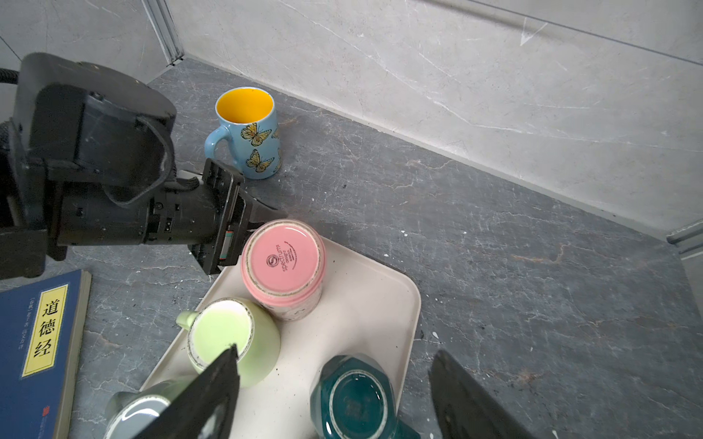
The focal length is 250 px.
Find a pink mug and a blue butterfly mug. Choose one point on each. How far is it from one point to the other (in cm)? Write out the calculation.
Pink mug: at (284, 256), depth ≈ 24.7 cm
Blue butterfly mug: at (245, 107), depth ≈ 39.8 cm
Difference in the image plane ≈ 22.6 cm
Depth difference = 39.8 - 24.7 = 15.1 cm
Straight-line distance = √(difference in the image plane² + depth difference²) = √(22.6² + 15.1²) = 27.2 cm
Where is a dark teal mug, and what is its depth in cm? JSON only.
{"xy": [352, 401], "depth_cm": 19.7}
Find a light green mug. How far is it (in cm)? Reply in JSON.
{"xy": [230, 322], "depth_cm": 22.4}
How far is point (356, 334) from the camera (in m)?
0.326
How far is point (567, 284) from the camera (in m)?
0.395
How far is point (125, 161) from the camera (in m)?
0.154
